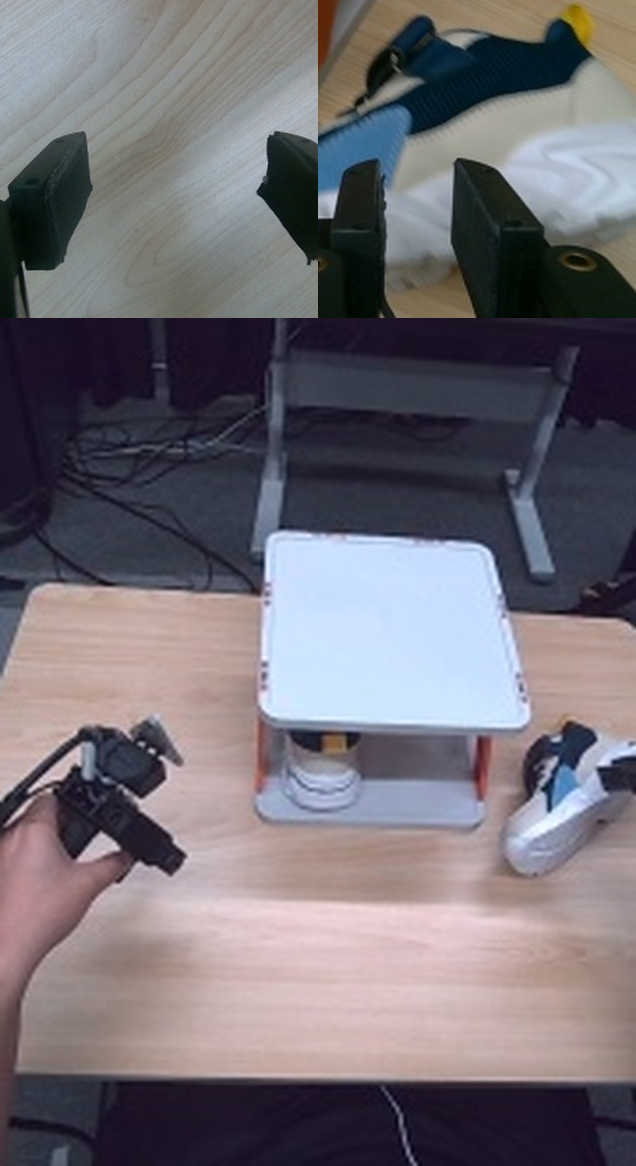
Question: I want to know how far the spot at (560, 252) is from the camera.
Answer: 7.7 centimetres.

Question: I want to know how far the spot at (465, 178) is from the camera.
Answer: 9.6 centimetres.

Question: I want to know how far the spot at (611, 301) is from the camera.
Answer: 6.6 centimetres.

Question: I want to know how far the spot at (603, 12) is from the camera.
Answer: 27.1 centimetres.

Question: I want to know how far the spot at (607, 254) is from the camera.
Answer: 22.9 centimetres.

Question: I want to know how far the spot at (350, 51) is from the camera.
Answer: 23.8 centimetres.

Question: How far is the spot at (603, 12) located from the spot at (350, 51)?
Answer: 15.1 centimetres.

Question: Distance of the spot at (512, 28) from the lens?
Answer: 25.9 centimetres.

